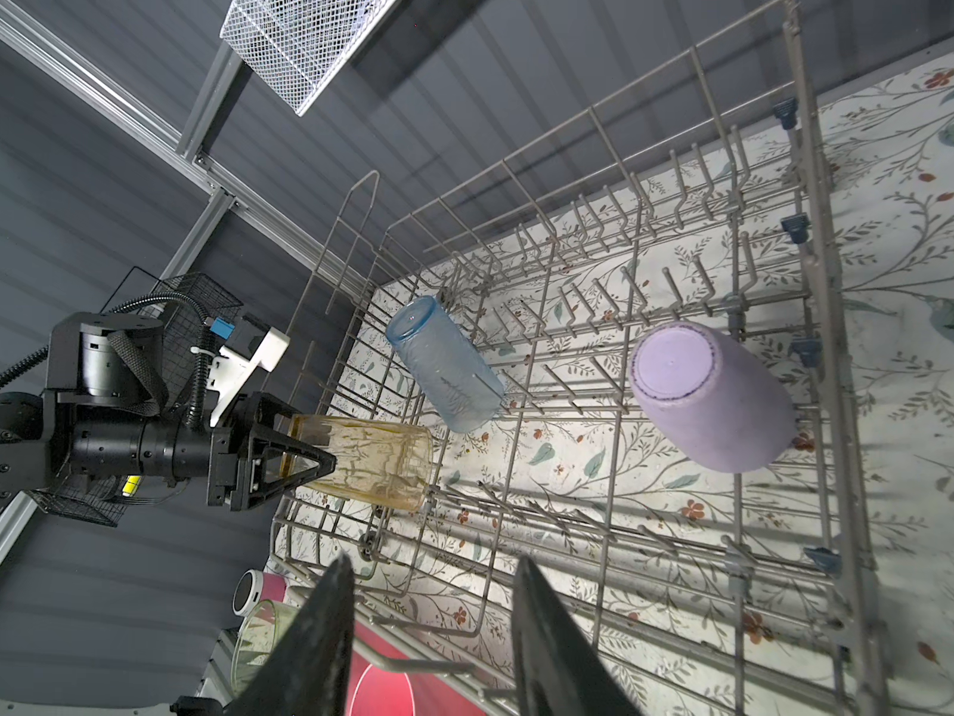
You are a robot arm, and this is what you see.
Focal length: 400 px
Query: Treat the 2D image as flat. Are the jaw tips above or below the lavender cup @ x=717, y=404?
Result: The jaw tips appear below the lavender cup @ x=717, y=404 in the 2D image.
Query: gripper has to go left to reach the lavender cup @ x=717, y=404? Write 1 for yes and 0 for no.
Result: 0
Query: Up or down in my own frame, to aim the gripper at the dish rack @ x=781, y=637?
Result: For pointing at the dish rack @ x=781, y=637, the required vertical shift in gripper coordinates is down.
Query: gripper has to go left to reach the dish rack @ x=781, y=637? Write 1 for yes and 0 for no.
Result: 0
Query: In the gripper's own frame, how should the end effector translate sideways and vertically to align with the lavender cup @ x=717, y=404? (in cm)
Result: Move the gripper 16.0 centimeters to the right and 3.8 centimeters down.
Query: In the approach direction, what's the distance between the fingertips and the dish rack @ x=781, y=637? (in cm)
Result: 8.8 centimeters ahead.
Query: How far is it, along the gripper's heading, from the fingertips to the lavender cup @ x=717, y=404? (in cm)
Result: About 12.2 centimeters along the axis.
